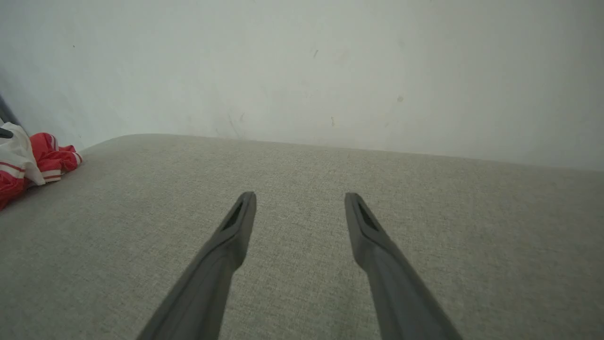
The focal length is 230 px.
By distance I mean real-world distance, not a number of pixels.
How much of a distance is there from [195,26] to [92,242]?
46.3 cm

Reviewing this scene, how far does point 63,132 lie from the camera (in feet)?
3.327

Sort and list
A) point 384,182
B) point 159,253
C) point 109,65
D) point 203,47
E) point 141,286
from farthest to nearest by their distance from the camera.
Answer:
point 109,65
point 203,47
point 384,182
point 159,253
point 141,286

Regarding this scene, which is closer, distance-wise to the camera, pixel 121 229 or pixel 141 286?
pixel 141 286

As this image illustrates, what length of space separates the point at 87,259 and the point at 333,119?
16.65 inches

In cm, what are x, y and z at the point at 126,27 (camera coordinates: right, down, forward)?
(-42.9, -34.8, 55.9)

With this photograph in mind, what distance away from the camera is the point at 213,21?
46.7 centimetres

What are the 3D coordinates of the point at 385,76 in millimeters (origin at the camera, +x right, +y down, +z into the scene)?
(148, -157, 401)

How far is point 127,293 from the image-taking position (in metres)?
0.162

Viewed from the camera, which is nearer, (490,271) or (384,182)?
(490,271)

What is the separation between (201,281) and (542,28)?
1.549ft

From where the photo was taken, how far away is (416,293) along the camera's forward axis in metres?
0.061

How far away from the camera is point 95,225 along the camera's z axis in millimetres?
229

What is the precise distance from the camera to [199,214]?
0.742 feet

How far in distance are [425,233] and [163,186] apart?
281 mm

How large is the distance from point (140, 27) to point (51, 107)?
781 mm

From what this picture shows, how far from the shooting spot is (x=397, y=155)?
319 millimetres

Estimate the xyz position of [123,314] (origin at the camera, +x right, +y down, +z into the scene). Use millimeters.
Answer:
(-117, 98, 150)

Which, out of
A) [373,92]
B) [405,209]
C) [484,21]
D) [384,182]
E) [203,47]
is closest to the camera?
[405,209]

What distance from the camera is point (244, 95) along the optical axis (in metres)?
0.535

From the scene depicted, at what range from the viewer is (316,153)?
1.121 ft

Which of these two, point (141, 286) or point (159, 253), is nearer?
point (141, 286)

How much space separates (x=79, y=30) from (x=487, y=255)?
996mm
